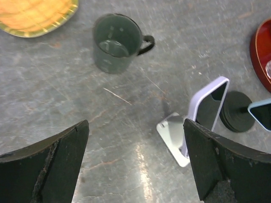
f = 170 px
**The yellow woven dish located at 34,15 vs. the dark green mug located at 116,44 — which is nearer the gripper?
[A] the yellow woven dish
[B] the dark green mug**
[B] the dark green mug

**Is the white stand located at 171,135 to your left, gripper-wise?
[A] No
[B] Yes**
[A] No

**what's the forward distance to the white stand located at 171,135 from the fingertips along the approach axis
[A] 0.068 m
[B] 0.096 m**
[B] 0.096 m

